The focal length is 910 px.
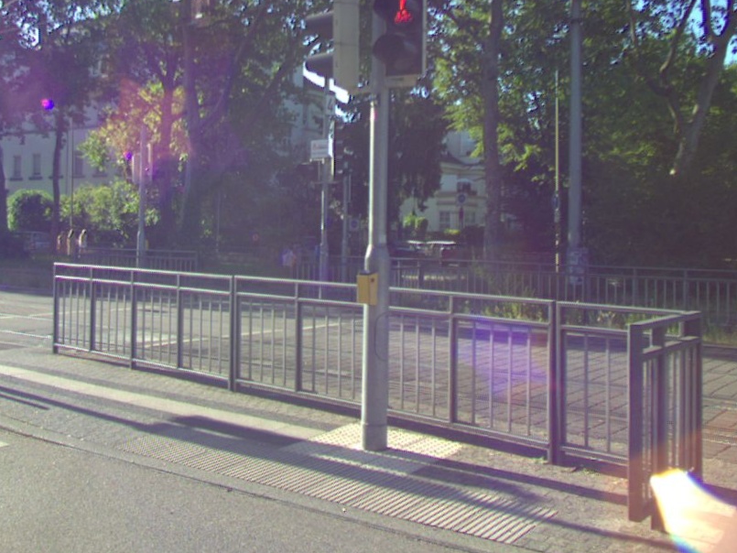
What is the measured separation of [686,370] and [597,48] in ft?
54.3

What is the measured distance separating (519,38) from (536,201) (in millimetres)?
18914

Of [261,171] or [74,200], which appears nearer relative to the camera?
[261,171]

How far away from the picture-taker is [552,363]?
33.6 ft

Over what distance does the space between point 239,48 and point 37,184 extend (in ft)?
116

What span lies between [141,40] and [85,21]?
29.0ft

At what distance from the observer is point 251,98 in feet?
106

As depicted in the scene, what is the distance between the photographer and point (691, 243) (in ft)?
76.1

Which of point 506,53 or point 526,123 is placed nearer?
point 506,53

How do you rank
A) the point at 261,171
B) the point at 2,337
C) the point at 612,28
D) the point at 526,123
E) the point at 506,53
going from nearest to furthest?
1. the point at 2,337
2. the point at 506,53
3. the point at 612,28
4. the point at 526,123
5. the point at 261,171

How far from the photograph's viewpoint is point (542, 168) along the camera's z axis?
46885mm

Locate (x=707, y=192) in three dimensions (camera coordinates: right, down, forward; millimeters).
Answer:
(7970, -2026, 23665)

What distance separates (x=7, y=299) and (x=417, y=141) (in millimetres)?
41611

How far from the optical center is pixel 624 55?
25.1m

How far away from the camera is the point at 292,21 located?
97.6 ft

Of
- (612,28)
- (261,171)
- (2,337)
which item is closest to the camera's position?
(2,337)

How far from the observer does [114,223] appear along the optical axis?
57775 millimetres

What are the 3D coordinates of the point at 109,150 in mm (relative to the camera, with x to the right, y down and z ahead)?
(-16994, -8006, 57906)

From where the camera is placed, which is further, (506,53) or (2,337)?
(506,53)

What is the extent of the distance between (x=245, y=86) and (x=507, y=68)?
26.1 feet

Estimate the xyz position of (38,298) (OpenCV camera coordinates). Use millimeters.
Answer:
(-6800, 476, 18195)

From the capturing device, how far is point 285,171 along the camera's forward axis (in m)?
52.4

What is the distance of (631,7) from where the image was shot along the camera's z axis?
2483 centimetres
